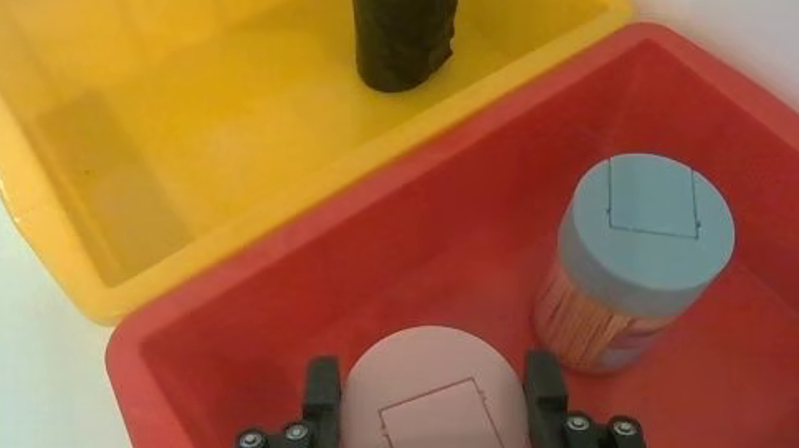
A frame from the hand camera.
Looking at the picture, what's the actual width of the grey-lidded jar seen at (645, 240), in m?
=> About 0.048 metres
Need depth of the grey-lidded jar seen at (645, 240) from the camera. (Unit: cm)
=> About 19.6 centimetres
